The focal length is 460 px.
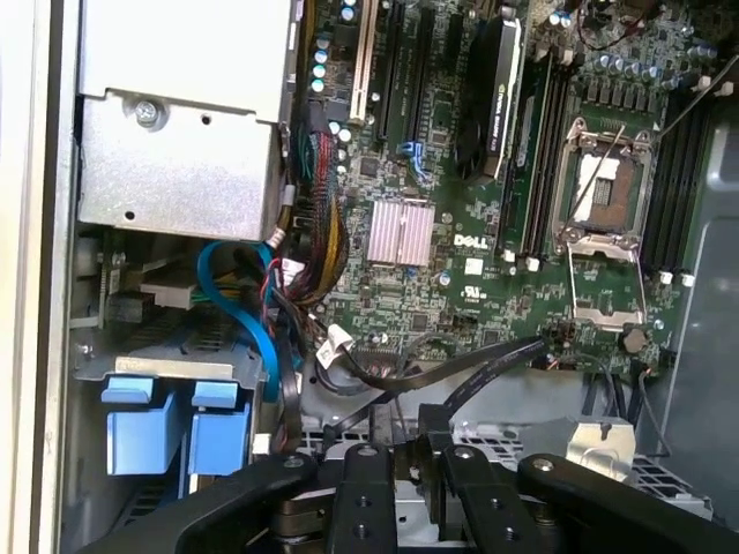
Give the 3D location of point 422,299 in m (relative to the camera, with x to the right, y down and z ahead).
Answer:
(0.038, 0.013, 0.333)

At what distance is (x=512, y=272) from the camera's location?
334mm

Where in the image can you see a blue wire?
(256, 332)

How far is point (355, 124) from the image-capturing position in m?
0.30

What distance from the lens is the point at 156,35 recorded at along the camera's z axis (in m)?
0.15

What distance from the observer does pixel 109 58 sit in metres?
0.15

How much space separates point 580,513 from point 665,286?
0.33 meters

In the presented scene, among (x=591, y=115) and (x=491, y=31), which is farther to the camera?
(x=591, y=115)

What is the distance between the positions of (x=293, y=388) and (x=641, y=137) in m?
0.32

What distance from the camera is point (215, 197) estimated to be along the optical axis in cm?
16.3

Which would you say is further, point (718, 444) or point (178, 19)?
point (718, 444)

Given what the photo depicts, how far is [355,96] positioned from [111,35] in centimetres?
16.5

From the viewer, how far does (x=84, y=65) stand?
148 millimetres

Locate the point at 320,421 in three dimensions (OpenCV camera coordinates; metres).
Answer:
(-0.037, 0.105, 0.342)

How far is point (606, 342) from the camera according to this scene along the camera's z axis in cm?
36.6

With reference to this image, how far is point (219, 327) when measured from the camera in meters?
0.24

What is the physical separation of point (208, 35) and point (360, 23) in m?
0.17
